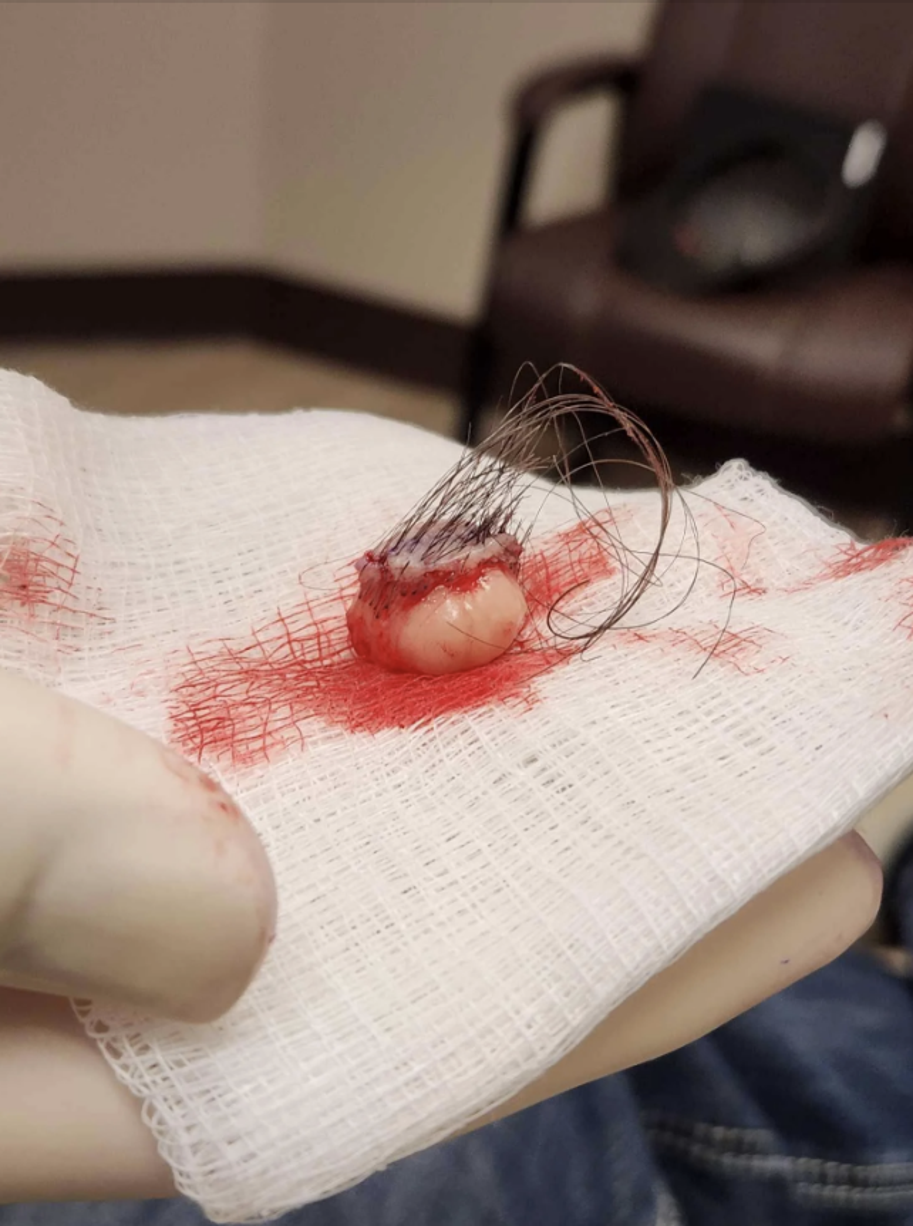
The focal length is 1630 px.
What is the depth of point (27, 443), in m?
1.15
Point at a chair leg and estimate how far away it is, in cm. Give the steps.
Pixel: (475, 384)
Opposite edges: (467, 443), (482, 329)
Apparent size = sqrt((482 - 467)**2 + (443 - 329)**2) = 115 px
True size ~ 14.7 cm
Distance from the camera = focal length * true size / apparent size = 1630 * 14.7 / 115 = 208.4 cm
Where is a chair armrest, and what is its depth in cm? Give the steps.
Pixel: (573, 84)
Opposite edges: (511, 108), (640, 60)
Apparent size = sqrt((640 - 511)**2 + (108 - 60)**2) = 138 px
True size ~ 17.4 cm
Distance from the camera = focal length * true size / apparent size = 1630 * 17.4 / 138 = 205.5 cm
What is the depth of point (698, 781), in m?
1.05
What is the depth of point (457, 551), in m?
1.16
